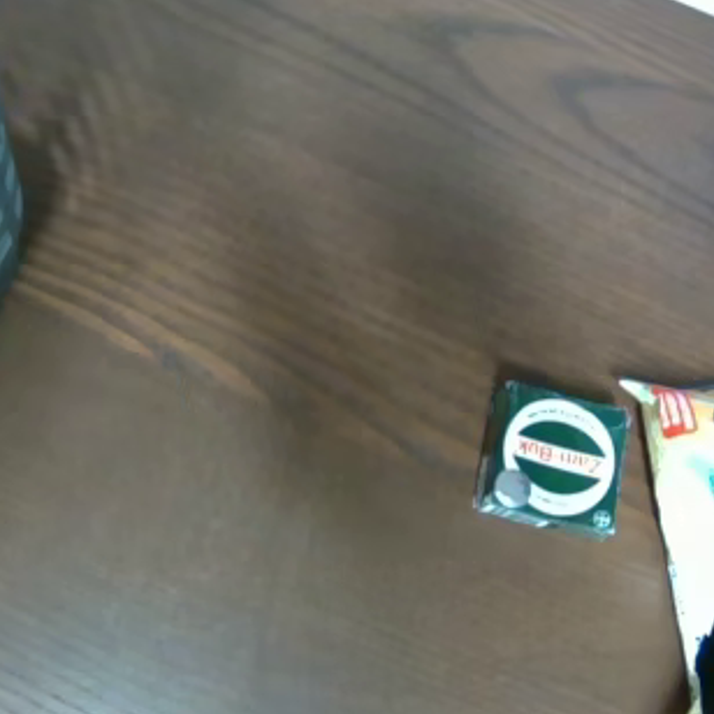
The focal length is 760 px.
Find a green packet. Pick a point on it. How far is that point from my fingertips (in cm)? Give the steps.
Where the fingertips would meet: at (323, 653), depth ≈ 9.5 cm
Green packet: at (552, 434), depth ≈ 35.9 cm
Ahead = object depth - fingertip depth = 35.9 - 9.5 = 26.4 cm
Right of the fingertips ≈ 10.7 cm
Down from the fingertips ≈ -1.1 cm
Distance = √(ahead² + right² + down²) = √(26.4² + 10.7² + (-1.1)²) = 28.5 cm
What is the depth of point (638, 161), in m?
0.45
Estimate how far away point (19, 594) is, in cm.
33.8
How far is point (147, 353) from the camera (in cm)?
37.7
